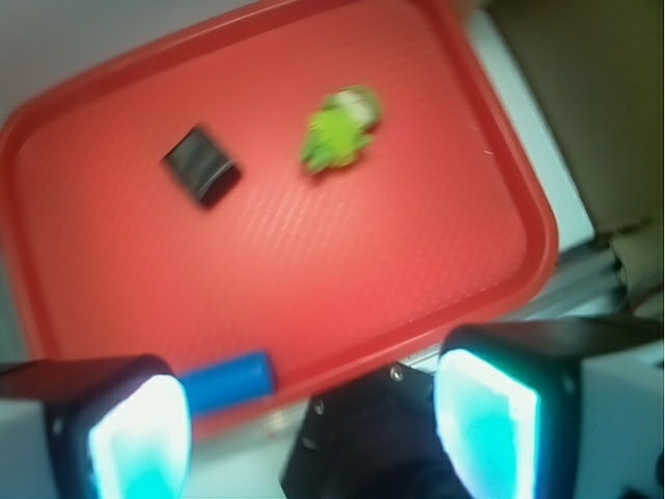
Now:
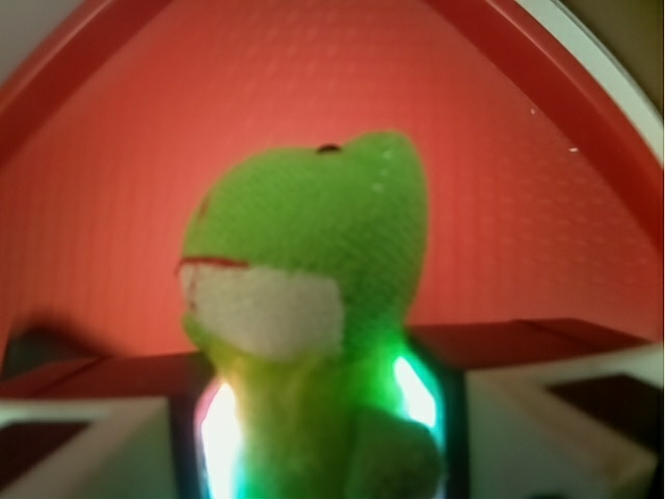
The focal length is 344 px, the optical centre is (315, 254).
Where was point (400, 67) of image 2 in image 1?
[410, 85]
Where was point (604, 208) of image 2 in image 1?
[491, 188]
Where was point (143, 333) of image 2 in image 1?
[240, 161]
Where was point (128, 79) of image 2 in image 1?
[278, 43]
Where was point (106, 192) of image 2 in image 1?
[248, 91]
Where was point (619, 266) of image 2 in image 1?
[490, 221]
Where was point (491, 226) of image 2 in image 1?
[427, 174]
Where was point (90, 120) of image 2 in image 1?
[253, 55]
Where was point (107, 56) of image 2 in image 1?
[272, 28]
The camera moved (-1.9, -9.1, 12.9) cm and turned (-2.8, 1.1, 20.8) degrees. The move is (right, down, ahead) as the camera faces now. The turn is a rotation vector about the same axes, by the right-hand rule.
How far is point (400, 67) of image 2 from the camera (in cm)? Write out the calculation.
In image 1: (410, 85)
Lens distortion: small
Without the rotation = (410, 85) rotated by (2.8, -1.1, -20.8) degrees = (335, 42)
Parallax in x = 335 - 400 = -65 px
Pixels from centre = 335 - 315 = 20 px
Depth = (focal length × move right - pixels from centre × move ahead) / parallax = (344 × (-1.9) - 20 × 12.9) / (-65) = (-653.6 - 258) / (-65) = -911.6 / (-65) = 14.0 cm
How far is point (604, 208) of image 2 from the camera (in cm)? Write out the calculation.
In image 1: (491, 188)
Lens distortion: too large to triangulate
Depth by eye ≈ 13.9 cm
